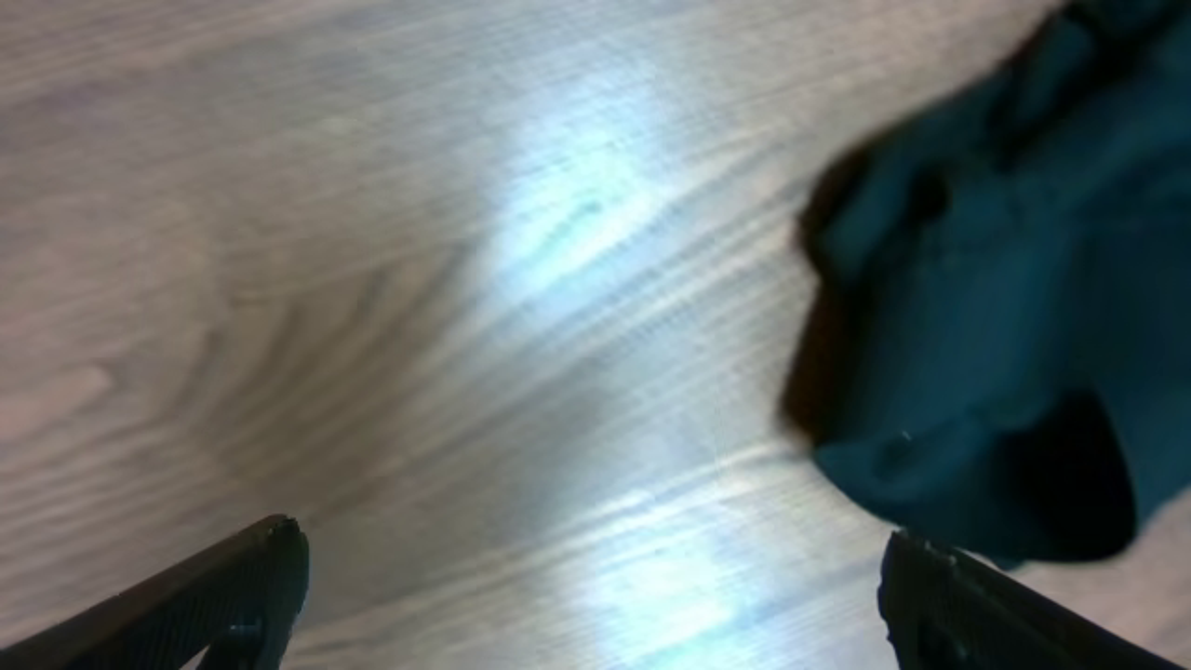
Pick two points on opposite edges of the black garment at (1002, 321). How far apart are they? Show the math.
Real size: about 20.9 cm
Edge pixels: (1002, 69), (1002, 559)
Apparent size = 559 - 69 = 490 px
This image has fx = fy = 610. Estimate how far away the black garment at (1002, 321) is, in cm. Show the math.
Distance = focal length * real size / apparent size = 610 * 20.9 / 490 = 26.0 cm
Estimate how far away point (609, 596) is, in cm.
25.7
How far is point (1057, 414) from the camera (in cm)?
26.9
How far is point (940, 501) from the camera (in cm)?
26.0
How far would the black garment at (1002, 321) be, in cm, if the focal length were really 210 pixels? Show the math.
Distance = focal length * real size / apparent size = 210 * 20.9 / 490 = 9.0 cm
